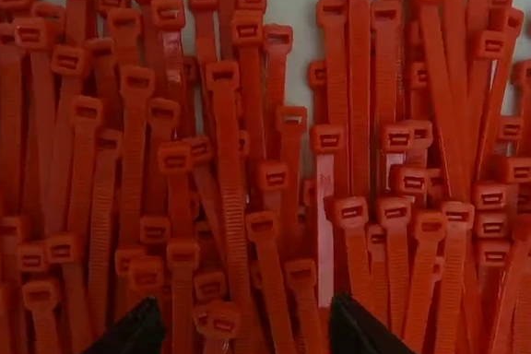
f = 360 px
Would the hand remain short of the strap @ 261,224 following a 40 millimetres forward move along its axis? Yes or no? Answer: no
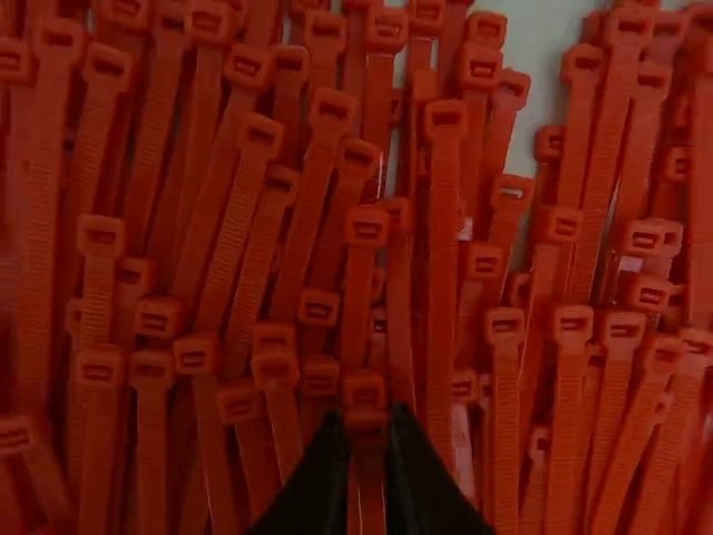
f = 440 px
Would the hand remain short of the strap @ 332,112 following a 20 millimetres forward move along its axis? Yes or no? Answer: yes
